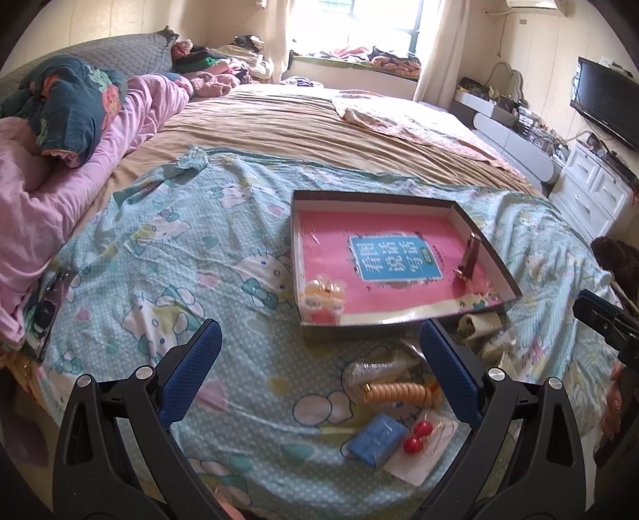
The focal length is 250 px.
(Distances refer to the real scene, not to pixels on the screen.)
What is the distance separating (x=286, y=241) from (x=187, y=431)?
25.7cm

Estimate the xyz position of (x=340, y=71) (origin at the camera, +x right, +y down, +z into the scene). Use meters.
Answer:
(0.238, -2.034, 2.173)

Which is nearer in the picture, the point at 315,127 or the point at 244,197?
the point at 244,197

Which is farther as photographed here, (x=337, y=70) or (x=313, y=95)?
(x=337, y=70)

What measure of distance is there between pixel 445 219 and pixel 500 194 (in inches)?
11.42

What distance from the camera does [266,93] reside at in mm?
1140

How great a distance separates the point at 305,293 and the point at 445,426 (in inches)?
7.57

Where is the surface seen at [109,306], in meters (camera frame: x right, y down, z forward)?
(-0.255, 0.062, 0.214)

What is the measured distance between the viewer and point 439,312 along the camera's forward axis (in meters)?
0.27

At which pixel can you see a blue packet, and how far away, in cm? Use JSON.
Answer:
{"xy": [378, 438], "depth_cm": 14.9}

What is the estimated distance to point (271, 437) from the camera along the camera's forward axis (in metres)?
0.16

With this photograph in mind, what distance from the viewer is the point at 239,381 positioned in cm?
19.3

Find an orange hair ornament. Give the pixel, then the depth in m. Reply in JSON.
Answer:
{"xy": [326, 290], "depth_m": 0.245}

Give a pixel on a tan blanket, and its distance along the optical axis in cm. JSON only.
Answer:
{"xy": [304, 132], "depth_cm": 66.9}

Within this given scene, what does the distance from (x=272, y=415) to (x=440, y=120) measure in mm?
1537

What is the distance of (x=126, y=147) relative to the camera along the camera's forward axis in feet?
1.51

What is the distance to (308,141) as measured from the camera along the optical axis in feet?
2.04

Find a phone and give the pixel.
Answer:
(48, 308)

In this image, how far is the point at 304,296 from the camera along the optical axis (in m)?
0.25

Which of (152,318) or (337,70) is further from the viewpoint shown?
(337,70)

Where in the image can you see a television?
[607,100]

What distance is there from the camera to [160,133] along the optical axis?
65.9 centimetres

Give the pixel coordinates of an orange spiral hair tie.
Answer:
[399, 394]
